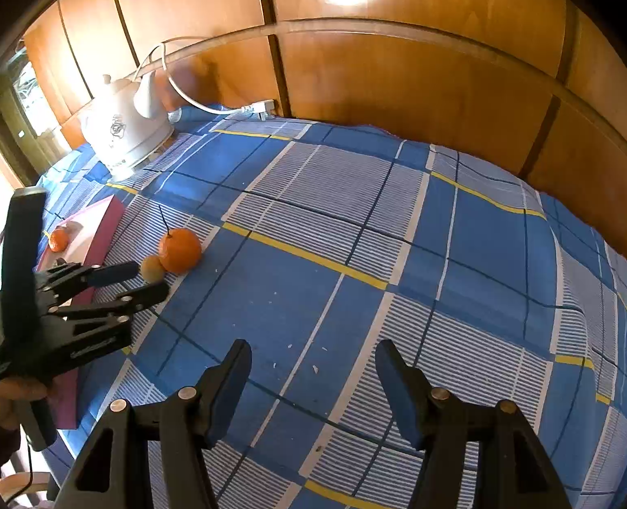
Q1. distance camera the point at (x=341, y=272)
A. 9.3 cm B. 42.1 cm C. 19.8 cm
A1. C

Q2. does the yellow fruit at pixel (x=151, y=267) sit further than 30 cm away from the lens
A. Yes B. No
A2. B

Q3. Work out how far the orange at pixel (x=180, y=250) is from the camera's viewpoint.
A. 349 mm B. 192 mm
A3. B

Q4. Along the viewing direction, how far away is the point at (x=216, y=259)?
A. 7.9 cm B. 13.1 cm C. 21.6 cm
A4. C

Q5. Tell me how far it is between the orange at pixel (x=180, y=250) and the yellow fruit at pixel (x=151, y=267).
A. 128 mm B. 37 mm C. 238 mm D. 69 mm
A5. B

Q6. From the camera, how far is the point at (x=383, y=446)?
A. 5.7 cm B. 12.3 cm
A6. B

